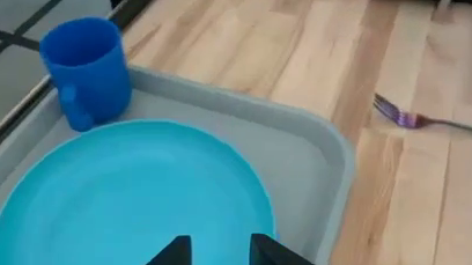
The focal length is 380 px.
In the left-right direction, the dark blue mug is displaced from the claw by 115 mm left.
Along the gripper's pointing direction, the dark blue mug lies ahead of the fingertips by 317 mm.
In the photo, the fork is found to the right of the gripper.
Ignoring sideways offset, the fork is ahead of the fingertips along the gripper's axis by 337 mm.
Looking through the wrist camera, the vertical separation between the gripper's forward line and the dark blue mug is 22 mm up.
